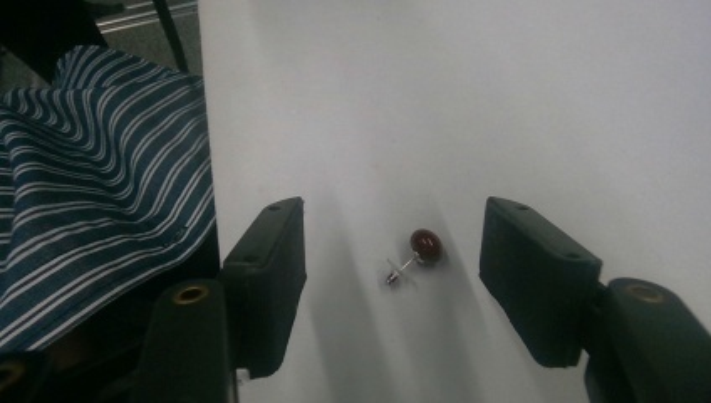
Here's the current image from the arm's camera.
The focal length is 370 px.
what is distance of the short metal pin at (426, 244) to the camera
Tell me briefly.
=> Approximately 11.0 cm.
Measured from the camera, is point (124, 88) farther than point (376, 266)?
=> Yes.
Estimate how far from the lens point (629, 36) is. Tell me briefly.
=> Roughly 14.5 cm from the viewpoint.
